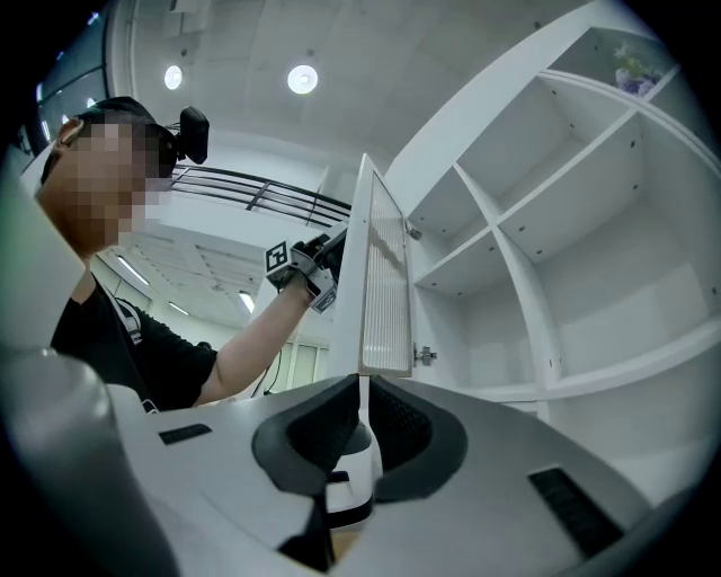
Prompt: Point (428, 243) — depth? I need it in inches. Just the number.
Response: 26.0

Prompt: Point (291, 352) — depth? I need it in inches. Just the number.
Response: 213.7

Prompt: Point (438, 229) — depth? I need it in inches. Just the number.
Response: 28.0

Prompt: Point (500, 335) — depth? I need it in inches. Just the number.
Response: 17.1

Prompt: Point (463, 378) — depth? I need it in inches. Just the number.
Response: 17.9

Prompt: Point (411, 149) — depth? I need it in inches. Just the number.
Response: 57.9

